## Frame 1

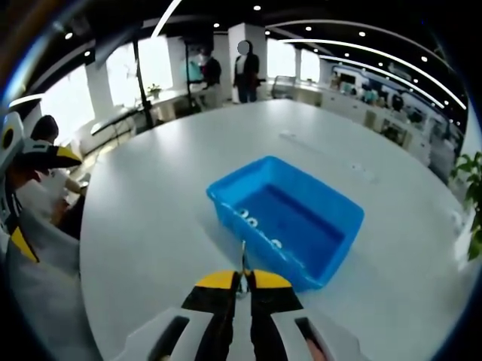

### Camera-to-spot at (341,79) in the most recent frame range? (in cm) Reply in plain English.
Roughly 281.2 cm from the viewpoint.

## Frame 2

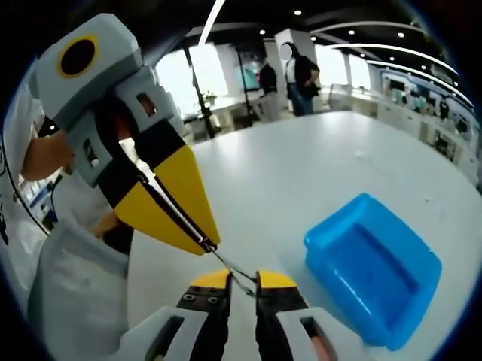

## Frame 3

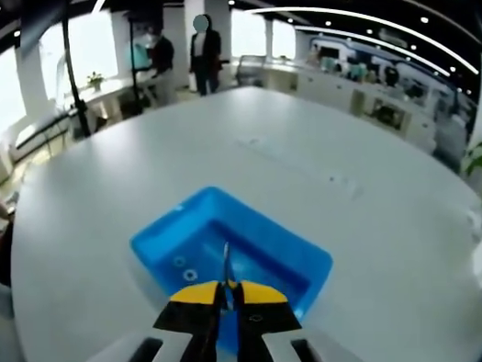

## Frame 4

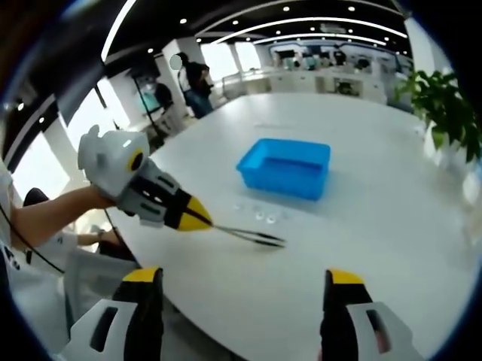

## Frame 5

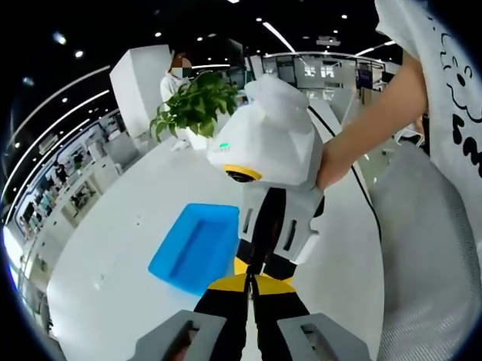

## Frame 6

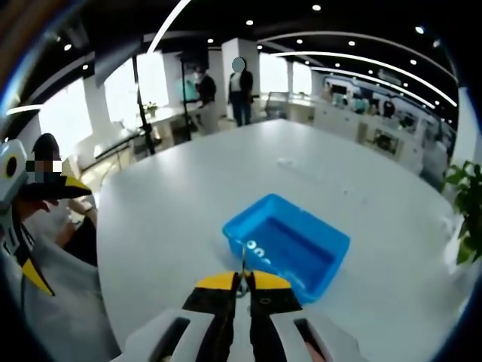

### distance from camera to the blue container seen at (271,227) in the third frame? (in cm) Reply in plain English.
Its depth is about 20.1 cm.

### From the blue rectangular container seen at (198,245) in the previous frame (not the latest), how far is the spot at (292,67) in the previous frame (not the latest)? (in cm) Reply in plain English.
The distance is about 631.8 cm.

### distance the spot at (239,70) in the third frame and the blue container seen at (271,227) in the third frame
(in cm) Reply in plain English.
~250.4 cm

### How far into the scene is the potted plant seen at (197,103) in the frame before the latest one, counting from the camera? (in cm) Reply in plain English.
Estimated at 53.5 cm.

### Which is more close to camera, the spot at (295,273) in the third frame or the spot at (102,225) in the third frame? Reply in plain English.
Looks like the spot at (295,273) in the third frame.

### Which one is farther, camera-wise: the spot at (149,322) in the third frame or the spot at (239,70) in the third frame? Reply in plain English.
The spot at (239,70) in the third frame is the farther one.

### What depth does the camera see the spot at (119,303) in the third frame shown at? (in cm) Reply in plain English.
Close to 15.7 cm.

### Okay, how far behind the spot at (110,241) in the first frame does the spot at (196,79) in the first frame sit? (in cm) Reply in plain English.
Just about 123.0 cm.

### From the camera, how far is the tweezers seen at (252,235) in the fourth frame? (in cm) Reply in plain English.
It's roughly 25.8 cm from the lens.

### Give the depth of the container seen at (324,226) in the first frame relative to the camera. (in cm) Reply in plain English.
Estimated at 20.8 cm.

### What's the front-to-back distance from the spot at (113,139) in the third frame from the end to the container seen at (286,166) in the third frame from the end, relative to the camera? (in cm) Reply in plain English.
The container seen at (286,166) in the third frame from the end is 23.9 cm farther back.

